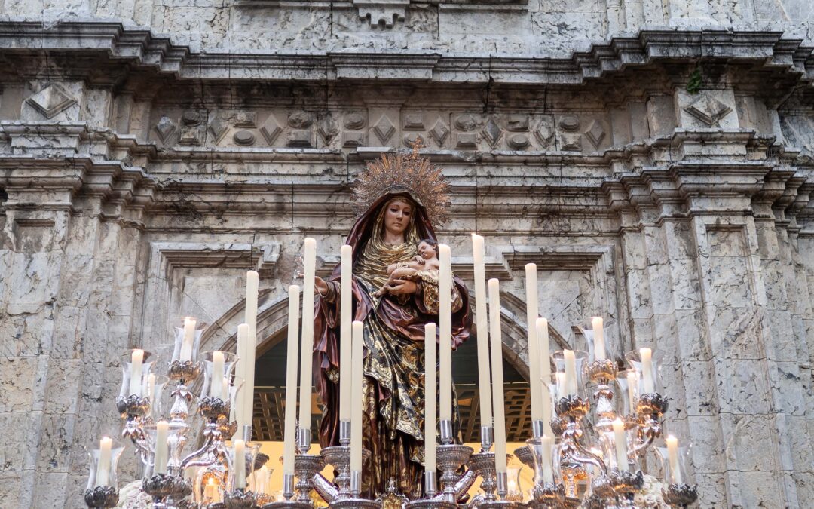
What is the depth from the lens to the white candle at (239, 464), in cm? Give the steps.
Opposite edges: (239, 439), (239, 490)
True span across the view ~ 17.8 cm
Apparent span = 490 - 439 = 51 px
Focal length ~ 1010 px
Distance from the camera = focal length * true span / apparent span = 1010 * 17.8 / 51 = 352.5 cm
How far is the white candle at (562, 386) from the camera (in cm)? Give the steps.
Opposite edges: (560, 371), (562, 397)
True span across the view ~ 9.8 cm
Apparent span = sqrt((562 - 560)**2 + (397 - 371)**2) = 26 px
Distance from the camera = focal length * true span / apparent span = 1010 * 9.8 / 26 = 380.7 cm
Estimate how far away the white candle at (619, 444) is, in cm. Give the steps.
Opposite edges: (617, 418), (624, 471)
True span across the view ~ 18.4 cm
Apparent span = sqrt((624 - 617)**2 + (471 - 418)**2) = 53 px
Distance from the camera = focal length * true span / apparent span = 1010 * 18.4 / 53 = 350.6 cm
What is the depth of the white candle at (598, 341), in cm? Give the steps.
Opposite edges: (597, 316), (601, 360)
True span across the view ~ 17.0 cm
Apparent span = sqrt((601 - 597)**2 + (360 - 316)**2) = 44 px
Distance from the camera = focal length * true span / apparent span = 1010 * 17.0 / 44 = 390.2 cm
